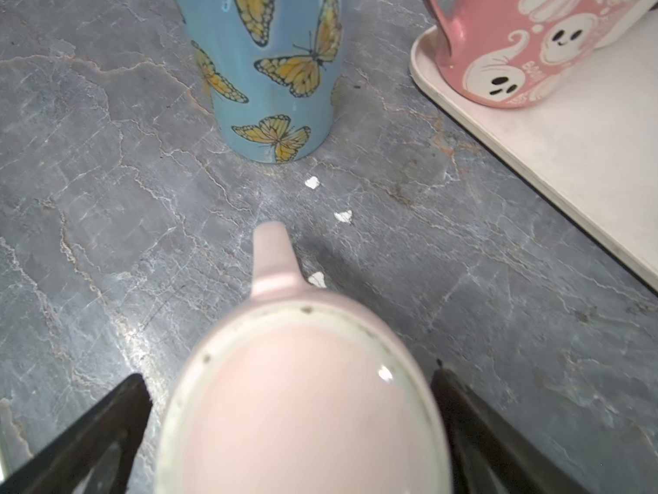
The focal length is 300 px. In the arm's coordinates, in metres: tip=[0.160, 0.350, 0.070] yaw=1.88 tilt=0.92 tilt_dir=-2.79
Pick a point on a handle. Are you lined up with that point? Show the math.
Handle: pixel (435, 6)
Spot straight below the gripper: (292, 385)
Gap right in the picture ≈ 0.085 m
Gap up in the picture ≈ 0.178 m
Picture right, in the arm's axes = (cos(yaw), sin(yaw)) = (cos(1.88), sin(1.88)) = (-0.304, 0.953)
Picture up, in the arm's axes = (-sin(yaw), cos(yaw)) = (-0.953, -0.304)
Move = gap right · picture right + gap up · picture up = 0.085 · (-0.304, 0.953) + 0.178 · (-0.953, -0.304) = (-0.195, 0.027) m
Goal = tip + move = (0.160, 0.350) + (-0.195, 0.027) = (-0.035, 0.377) m
Length of the move = √((-0.195)² + 0.027²) = 0.197 m
Lined up (within 0.02 m)? 0.197 ≥ 0.02, so no
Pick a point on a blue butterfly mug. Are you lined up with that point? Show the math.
Blue butterfly mug: pixel (264, 21)
Spot straight below the gripper: (292, 385)
Gap right in the picture ≈ -0.006 m
Gap up in the picture ≈ 0.120 m
Picture right, in the arm's axes = (cos(yaw), sin(yaw)) = (cos(1.88), sin(1.88)) = (-0.304, 0.953)
Picture up, in the arm's axes = (-sin(yaw), cos(yaw)) = (-0.953, -0.304)
Move = gap right · picture right + gap up · picture up = -0.006 · (-0.304, 0.953) + 0.120 · (-0.953, -0.304) = (-0.113, -0.042) m
Goal = tip + move = (0.160, 0.350) + (-0.113, -0.042) = (0.047, 0.308) m
Length of the move = √((-0.113)² + (-0.042)²) = 0.121 m
Lined up (within 0.02 m)? 0.121 ≥ 0.02, so no
